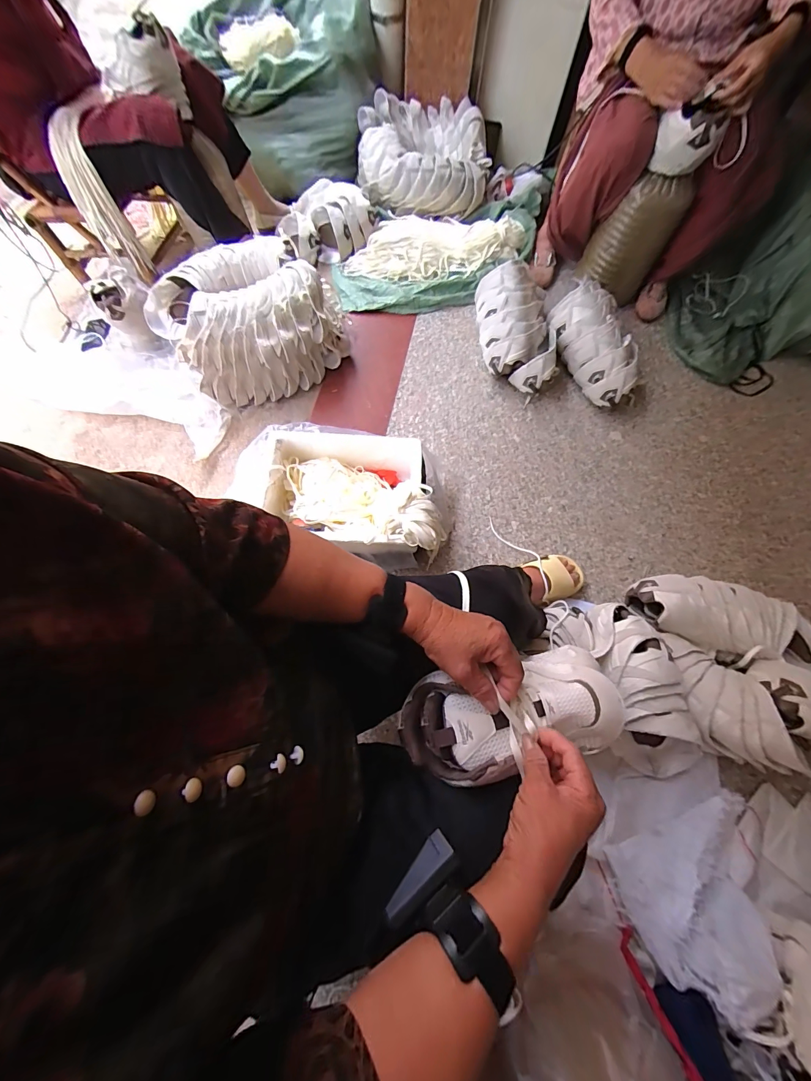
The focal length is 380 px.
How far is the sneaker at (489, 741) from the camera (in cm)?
41.2
